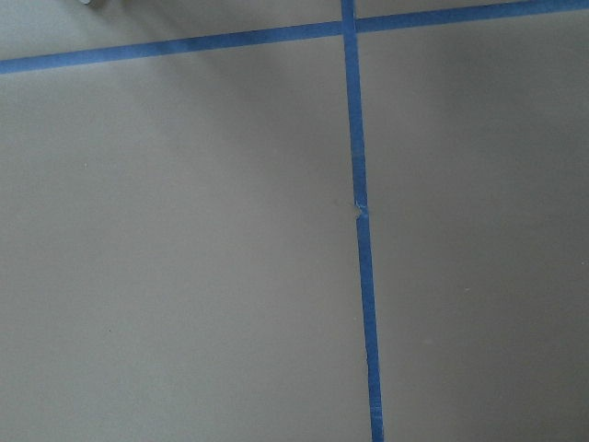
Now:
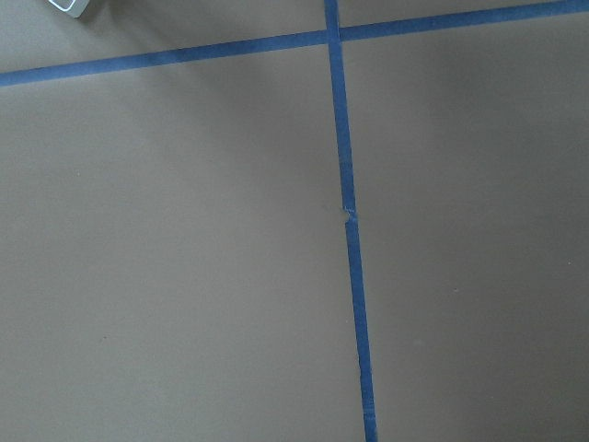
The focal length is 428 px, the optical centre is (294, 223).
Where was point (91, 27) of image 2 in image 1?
[101, 13]
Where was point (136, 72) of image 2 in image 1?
[146, 60]
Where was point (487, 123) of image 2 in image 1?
[504, 120]
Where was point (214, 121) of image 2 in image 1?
[225, 112]
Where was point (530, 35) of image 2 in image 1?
[550, 30]
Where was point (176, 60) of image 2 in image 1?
[187, 49]
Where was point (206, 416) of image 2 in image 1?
[211, 412]
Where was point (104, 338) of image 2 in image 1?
[109, 331]
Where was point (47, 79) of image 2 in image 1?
[55, 66]
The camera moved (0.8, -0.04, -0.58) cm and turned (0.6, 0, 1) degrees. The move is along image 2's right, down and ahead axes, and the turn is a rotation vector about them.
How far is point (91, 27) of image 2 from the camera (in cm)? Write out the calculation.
In image 1: (101, 13)
Lens distortion: small
Without the rotation = (101, 13) rotated by (-0.6, 0, -1) degrees = (98, 22)
Shift in x = 98 - 91 = 7 px, too small to triangulate
Depth by eye: about 32.6 cm
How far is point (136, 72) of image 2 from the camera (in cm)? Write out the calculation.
In image 1: (146, 60)
Lens distortion: small
Without the rotation = (146, 60) rotated by (-0.6, 0, -1) degrees = (144, 68)
Shift in x = 144 - 136 = 8 px, too small to triangulate
Depth by eye: about 32.9 cm
